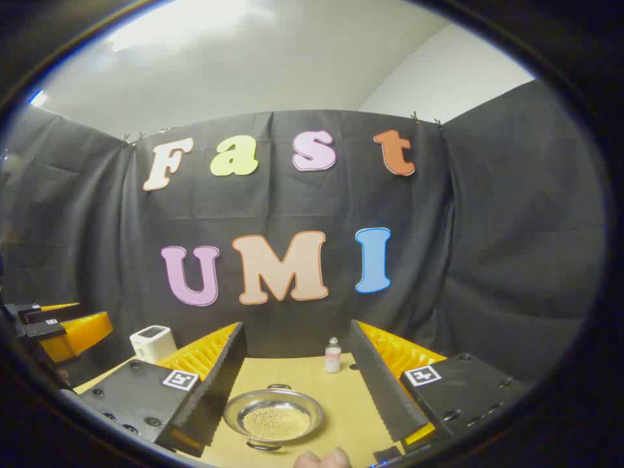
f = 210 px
The picture puts the spot at column 412, row 331 at a depth of 84.8 centimetres.
The range from the camera to the spot at column 409, row 233 is 87.0 centimetres.
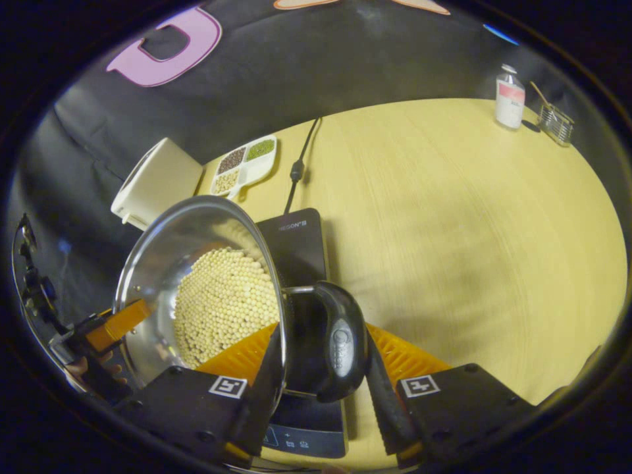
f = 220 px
The picture puts the spot at column 392, row 116 at a depth of 34.7 centimetres.
The range from the camera to the spot at column 340, row 349 is 9.7 centimetres.
